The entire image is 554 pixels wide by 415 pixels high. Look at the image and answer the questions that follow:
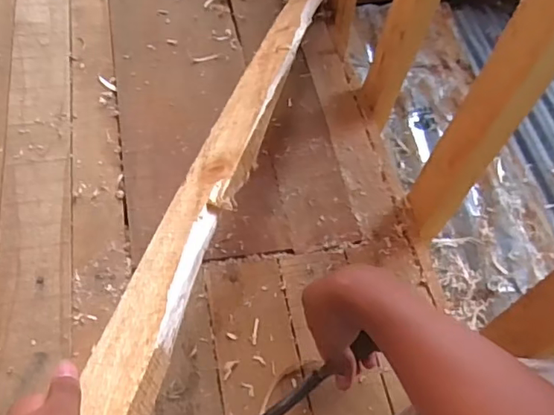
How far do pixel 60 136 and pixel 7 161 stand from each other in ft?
0.250

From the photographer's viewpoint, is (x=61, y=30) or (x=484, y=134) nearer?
(x=484, y=134)

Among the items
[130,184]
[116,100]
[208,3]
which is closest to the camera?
[130,184]

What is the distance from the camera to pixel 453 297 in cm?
121.9

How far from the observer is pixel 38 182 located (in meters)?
0.662

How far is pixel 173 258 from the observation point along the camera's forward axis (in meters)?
0.443

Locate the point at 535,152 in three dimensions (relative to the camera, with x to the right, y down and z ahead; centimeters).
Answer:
(66.6, -14.3, 146.7)

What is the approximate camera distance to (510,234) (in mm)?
1260

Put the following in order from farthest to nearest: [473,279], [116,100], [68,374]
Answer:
1. [473,279]
2. [116,100]
3. [68,374]

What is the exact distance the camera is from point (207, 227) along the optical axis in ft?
1.555

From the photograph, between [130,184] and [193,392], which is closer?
[193,392]

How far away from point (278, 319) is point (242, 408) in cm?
10.6

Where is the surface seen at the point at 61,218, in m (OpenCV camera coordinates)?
(-0.265, 0.013, 0.642)

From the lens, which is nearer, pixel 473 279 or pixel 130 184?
pixel 130 184

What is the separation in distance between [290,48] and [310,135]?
0.401 ft

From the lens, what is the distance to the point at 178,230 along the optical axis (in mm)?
471

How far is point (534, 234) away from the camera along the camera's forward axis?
126.9cm

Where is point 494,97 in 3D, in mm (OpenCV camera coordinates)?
(206, -105, 536)

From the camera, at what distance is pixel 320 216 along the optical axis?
2.254 ft

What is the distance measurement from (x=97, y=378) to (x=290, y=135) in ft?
1.535

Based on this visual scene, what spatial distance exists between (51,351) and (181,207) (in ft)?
0.732

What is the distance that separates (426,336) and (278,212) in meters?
0.329

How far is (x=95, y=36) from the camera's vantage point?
32.42 inches
